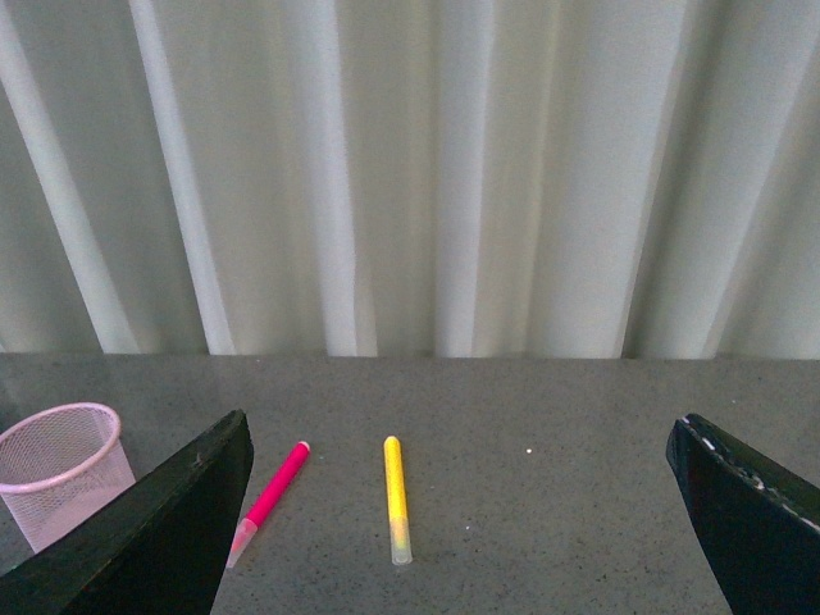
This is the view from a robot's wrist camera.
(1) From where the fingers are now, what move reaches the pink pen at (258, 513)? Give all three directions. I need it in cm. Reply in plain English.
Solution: You'd move 13.6 centimeters left, 28.8 centimeters down and 20.8 centimeters forward.
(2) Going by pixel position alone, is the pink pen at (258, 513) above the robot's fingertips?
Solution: No.
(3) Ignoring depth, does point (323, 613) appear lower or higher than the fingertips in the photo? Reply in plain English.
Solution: Point (323, 613) is lower in the photo.
